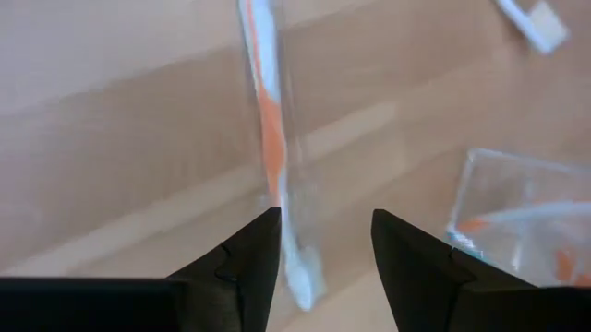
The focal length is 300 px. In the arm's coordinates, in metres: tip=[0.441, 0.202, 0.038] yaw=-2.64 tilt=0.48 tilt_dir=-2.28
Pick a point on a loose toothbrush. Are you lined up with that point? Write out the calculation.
Loose toothbrush: pixel (272, 138)
Going straight down, the gripper lands at: (285, 196)
Offset right in the picture ≈ -0.007 m
Offset up in the picture ≈ 0.028 m
Picture right, in the arm's axes = (cos(yaw), sin(yaw)) = (cos(-2.64), sin(-2.64)) = (-0.877, -0.481)
Picture up, in the arm's axes = (-sin(yaw), cos(yaw)) = (0.481, -0.877)
Move = offset right × picture right + offset up × picture up = -0.007 × (-0.877, -0.481) + 0.028 × (0.481, -0.877) = (0.020, -0.021) m
Target = tip + move = (0.441, 0.202) + (0.020, -0.021) = (0.461, 0.181) m
Distance to move = √(0.020² + (-0.021)²) = 0.029 m
Lined up (within 0.02 m)? 0.029 ≥ 0.02, so no
